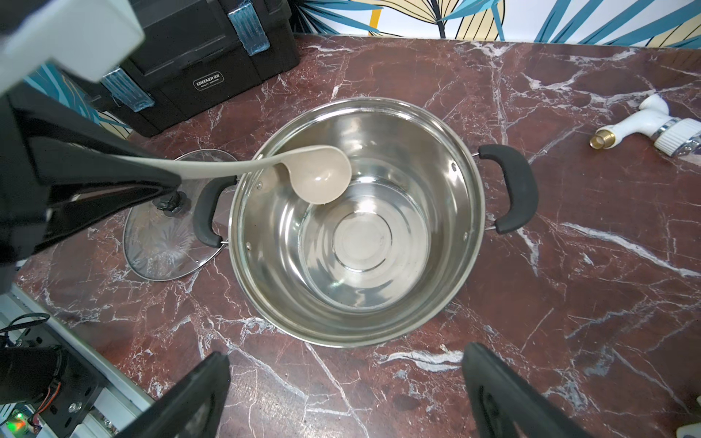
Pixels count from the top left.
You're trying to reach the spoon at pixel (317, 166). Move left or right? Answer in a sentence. The spoon at pixel (317, 166) is positioned to the gripper's left.
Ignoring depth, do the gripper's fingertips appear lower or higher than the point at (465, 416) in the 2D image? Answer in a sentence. In the 2D image, the gripper's fingertips appear higher than the point at (465, 416).
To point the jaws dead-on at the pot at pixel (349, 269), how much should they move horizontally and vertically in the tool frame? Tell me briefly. You'd move 0.005 metres right and 0.128 metres down.
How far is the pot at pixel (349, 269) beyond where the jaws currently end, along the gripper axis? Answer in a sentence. The forward distance from the fingertips along the tool axis to the pot at pixel (349, 269) is 0.213 metres.
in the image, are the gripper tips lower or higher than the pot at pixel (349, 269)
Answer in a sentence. The gripper tips are lower in the image.
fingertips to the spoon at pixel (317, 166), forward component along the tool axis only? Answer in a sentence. Only counting the approach direction, the spoon at pixel (317, 166) is forward of the fingertip plane by 0.267 metres.
